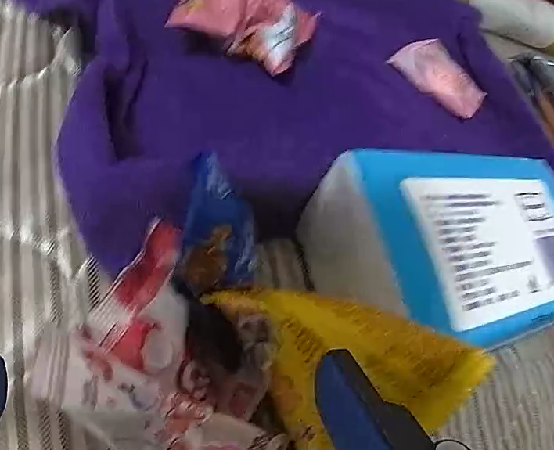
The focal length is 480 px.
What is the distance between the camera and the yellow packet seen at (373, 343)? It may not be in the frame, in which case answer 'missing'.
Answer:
About 14.0 centimetres from the camera.
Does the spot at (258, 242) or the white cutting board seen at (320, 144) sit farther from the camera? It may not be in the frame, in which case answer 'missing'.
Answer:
missing
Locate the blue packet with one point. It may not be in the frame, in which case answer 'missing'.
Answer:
(221, 225)
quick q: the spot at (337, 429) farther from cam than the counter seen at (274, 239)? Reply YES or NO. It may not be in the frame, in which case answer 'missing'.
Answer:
missing
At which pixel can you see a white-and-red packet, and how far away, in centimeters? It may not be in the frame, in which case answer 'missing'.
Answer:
(146, 374), 14.4 centimetres
